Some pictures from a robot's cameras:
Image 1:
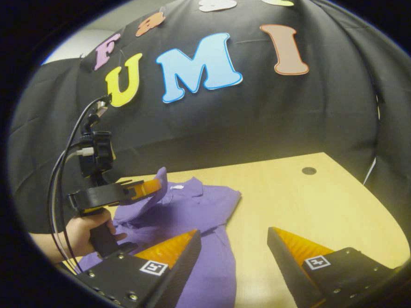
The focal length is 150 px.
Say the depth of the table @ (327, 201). about 10.8 inches
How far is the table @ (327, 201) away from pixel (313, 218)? about 3.2 inches
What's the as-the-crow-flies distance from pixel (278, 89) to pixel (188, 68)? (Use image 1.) about 14.5 inches
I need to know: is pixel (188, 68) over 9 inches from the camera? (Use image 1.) yes
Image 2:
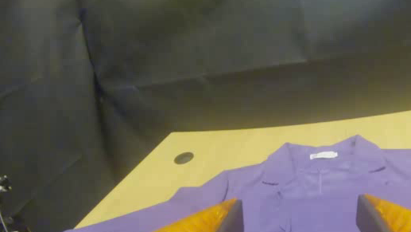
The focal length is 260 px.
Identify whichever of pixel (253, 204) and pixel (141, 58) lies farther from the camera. pixel (141, 58)
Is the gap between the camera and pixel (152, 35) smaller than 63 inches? yes
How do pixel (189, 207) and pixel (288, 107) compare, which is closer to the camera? pixel (189, 207)
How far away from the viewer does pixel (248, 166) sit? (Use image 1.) about 23.2 inches
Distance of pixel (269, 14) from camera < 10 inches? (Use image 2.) no
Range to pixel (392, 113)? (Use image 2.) about 18.8 inches
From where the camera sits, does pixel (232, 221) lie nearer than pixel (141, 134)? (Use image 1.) yes
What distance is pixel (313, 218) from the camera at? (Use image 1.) about 9.7 inches
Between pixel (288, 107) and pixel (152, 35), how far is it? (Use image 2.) about 18.5 inches
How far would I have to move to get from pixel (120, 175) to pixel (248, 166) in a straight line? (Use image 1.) about 32.0 inches
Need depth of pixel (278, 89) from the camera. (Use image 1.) about 18.6 inches
